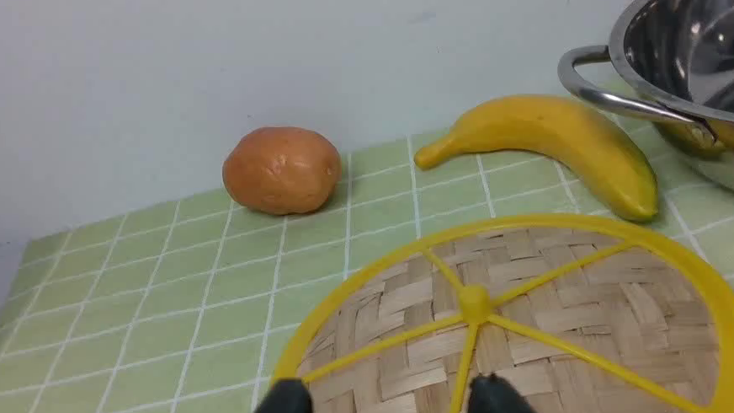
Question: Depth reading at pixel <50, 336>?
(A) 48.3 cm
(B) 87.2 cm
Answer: A

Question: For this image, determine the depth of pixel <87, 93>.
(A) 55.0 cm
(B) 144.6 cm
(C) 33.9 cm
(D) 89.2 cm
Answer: A

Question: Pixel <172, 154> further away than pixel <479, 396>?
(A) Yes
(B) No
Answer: A

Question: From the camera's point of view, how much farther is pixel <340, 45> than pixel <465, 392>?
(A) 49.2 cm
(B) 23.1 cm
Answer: B

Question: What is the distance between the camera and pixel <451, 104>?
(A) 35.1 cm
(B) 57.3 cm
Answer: B

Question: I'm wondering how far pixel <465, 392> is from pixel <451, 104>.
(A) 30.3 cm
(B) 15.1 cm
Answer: A

